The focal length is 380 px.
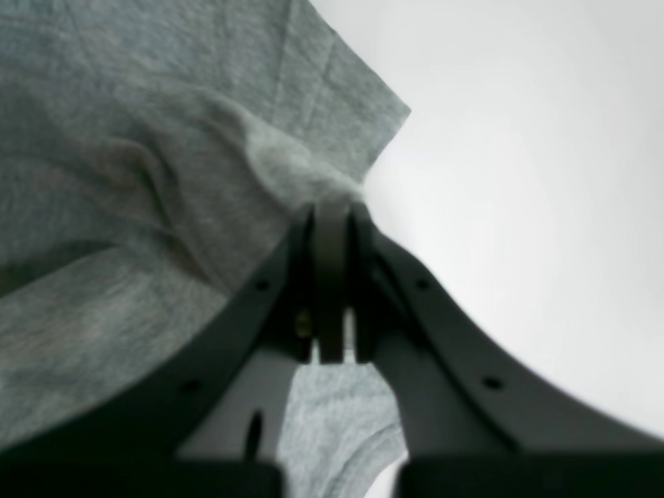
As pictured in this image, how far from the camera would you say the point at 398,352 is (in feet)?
0.279

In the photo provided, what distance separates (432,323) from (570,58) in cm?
30.4

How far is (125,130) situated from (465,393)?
0.150 meters

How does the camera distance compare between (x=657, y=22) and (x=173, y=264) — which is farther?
(x=657, y=22)

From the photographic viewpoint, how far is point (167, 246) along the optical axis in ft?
0.514

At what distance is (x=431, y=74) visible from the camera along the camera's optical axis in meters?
0.240

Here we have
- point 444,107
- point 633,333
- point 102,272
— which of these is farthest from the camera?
point 633,333

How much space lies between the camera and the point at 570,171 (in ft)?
0.959

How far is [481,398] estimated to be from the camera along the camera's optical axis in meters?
0.056

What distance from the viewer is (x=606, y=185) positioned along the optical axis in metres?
0.308

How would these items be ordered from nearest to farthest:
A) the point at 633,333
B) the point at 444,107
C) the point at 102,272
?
1. the point at 102,272
2. the point at 444,107
3. the point at 633,333

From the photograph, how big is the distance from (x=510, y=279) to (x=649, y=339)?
0.654 feet

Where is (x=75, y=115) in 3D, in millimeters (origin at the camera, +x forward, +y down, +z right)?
(142, -49, -95)

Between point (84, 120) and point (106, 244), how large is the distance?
1.85 inches

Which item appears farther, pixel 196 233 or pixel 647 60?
pixel 647 60

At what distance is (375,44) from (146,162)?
152mm

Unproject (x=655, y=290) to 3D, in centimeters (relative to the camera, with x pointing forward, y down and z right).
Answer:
(35.0, 3.9, 30.9)

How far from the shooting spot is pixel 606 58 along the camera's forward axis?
0.954 ft

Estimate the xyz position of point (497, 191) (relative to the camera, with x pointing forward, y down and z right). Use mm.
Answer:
(269, -41, 119)

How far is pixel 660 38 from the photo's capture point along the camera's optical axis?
0.311m

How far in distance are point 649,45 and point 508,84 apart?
0.160m

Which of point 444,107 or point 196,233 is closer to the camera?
point 196,233

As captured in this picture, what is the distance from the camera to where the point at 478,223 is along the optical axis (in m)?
0.266
